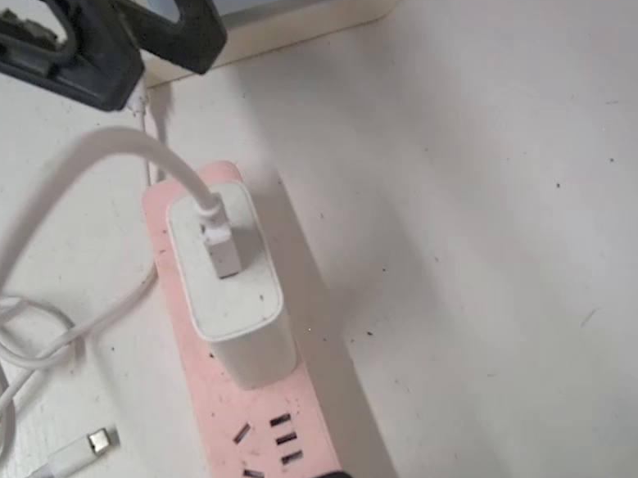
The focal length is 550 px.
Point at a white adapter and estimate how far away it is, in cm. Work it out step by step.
Pixel: (237, 308)
Edge pixels: (186, 299), (276, 273)
Size in the image = √((276 - 186)² + (299 - 273)²) = 94 px
Real size ≈ 2.6 cm
Distance from the camera = focal length × real size / size in the image = 550 × 2.6 / 94 = 15.2 cm
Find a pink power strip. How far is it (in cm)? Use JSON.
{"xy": [264, 430], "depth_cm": 19.6}
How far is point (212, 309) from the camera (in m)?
0.152
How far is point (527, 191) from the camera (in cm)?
25.3
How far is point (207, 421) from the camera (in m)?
0.199
